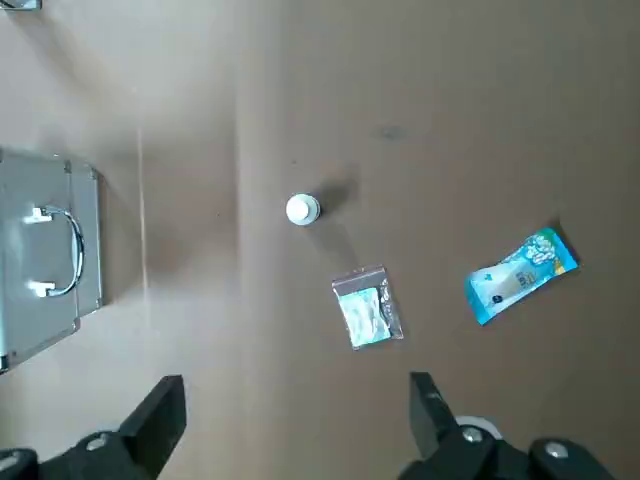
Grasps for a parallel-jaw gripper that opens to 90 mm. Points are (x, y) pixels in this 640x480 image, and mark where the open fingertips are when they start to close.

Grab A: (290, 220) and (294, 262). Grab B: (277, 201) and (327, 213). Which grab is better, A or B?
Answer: B

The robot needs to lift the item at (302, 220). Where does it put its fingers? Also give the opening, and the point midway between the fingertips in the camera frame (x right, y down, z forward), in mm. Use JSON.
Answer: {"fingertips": [[299, 187], [304, 230]], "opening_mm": 64, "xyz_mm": [-29, -48, 577]}

